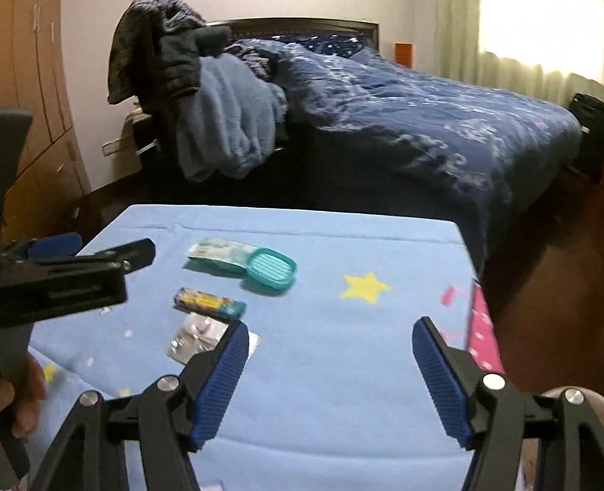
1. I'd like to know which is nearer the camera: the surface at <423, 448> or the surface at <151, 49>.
the surface at <423, 448>
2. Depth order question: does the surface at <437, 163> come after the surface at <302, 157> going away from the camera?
no
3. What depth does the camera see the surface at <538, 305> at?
about 80.6 centimetres
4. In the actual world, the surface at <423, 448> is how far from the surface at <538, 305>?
about 99.7 centimetres
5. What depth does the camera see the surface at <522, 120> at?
about 63.4 centimetres
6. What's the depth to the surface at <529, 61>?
about 181.8 centimetres
